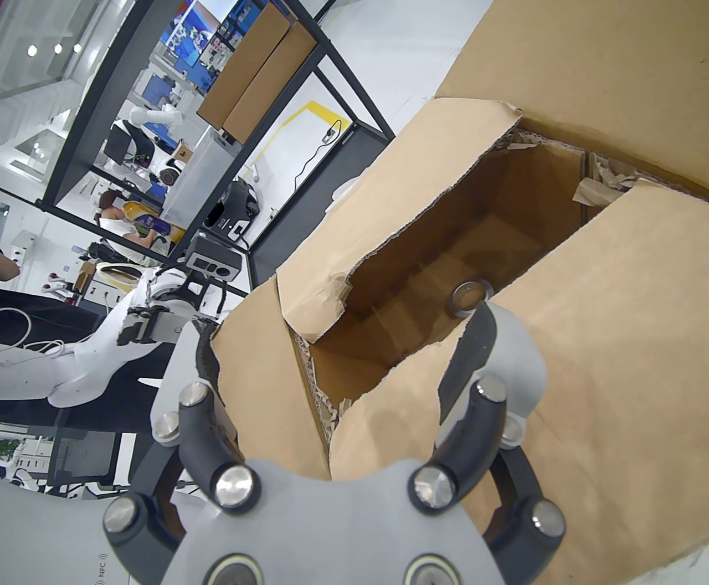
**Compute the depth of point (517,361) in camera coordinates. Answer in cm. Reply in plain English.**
Point (517,361) lies at roughly 7.7 cm from the camera.

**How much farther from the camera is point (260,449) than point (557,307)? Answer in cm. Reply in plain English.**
The additional distance from the camera to point (260,449), beyond point (557,307), is 9.8 cm.

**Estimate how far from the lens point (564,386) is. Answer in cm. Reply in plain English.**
Point (564,386) is at a depth of 10.8 cm.

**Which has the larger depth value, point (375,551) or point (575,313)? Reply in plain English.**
When point (375,551) and point (575,313) are compared by camera distance, the farther is point (575,313).

